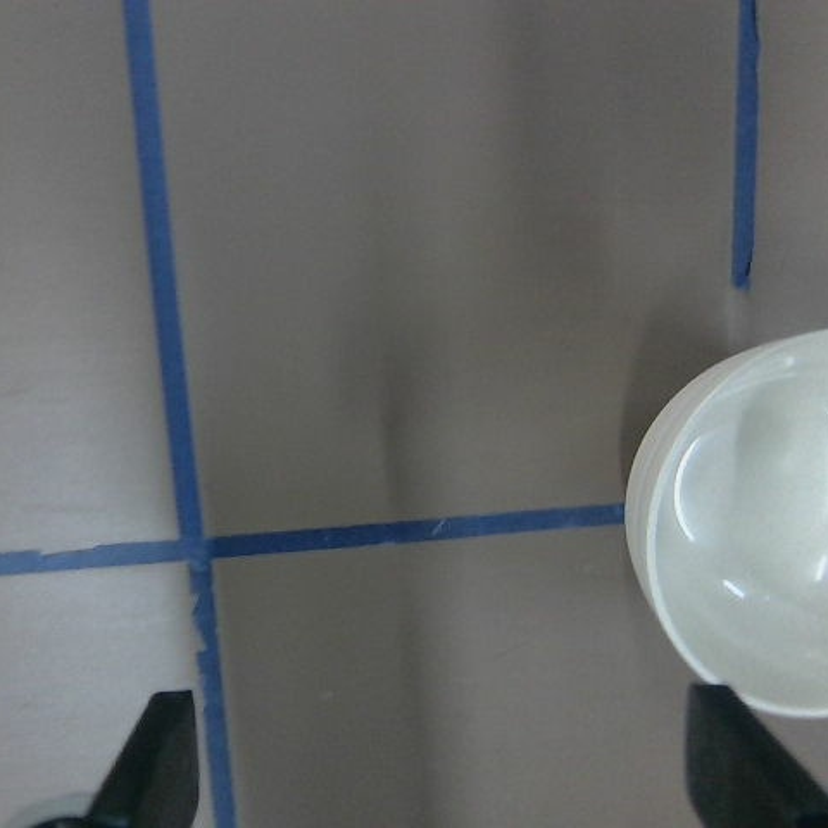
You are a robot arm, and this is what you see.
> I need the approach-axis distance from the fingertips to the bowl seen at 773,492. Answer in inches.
Roughly 7.9 in.
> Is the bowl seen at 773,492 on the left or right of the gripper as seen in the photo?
Right, no doubt.
